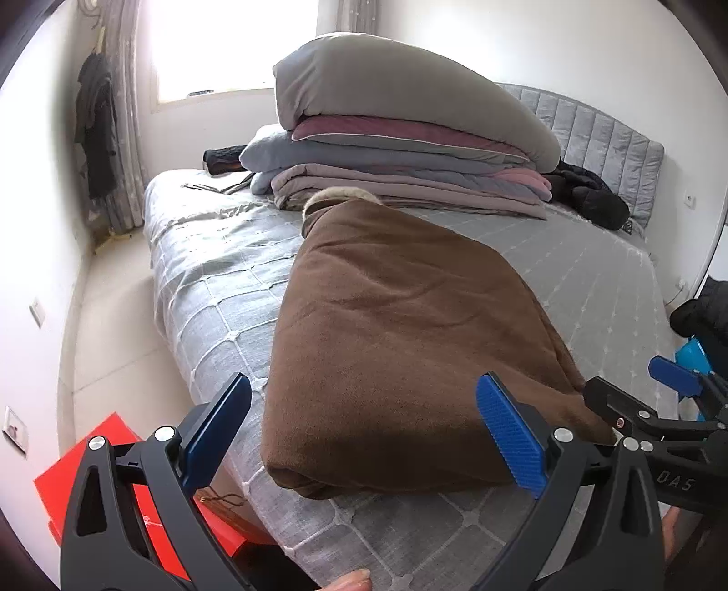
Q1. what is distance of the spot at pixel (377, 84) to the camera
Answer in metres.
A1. Roughly 0.498 m from the viewpoint.

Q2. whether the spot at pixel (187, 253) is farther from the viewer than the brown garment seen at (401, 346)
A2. yes

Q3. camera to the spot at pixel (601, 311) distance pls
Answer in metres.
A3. Close to 0.421 m.

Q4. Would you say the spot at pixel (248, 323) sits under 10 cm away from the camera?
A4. no

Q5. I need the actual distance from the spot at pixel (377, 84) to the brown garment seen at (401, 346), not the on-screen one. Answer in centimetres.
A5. They're about 60.1 cm apart.

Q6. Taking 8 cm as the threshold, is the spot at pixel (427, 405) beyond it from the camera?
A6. yes

